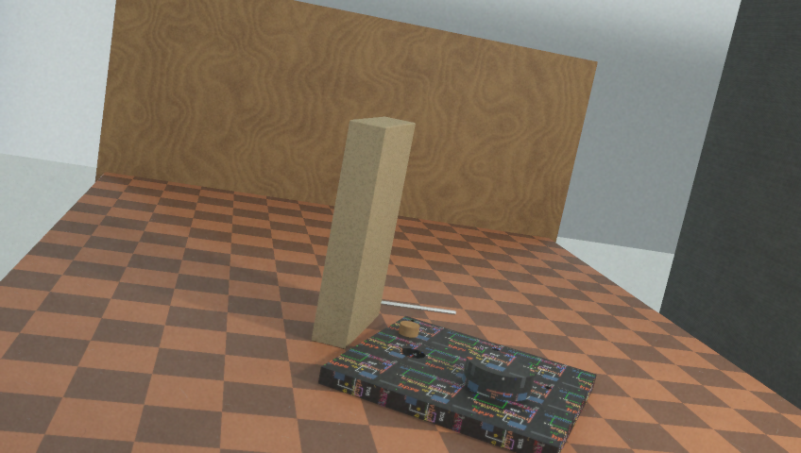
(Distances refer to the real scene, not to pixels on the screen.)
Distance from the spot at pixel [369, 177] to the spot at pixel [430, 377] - 0.145 m
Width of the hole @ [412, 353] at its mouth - 0.019 m
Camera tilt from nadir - 79°
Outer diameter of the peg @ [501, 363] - 0.047 m
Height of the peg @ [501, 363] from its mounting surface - 0.016 m
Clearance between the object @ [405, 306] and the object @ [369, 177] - 0.005 m
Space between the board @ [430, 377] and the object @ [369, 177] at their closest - 0.014 m
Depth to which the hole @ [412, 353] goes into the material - 0.005 m
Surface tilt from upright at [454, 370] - 90°
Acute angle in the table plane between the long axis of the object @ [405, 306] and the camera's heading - 80°
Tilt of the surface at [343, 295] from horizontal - 90°
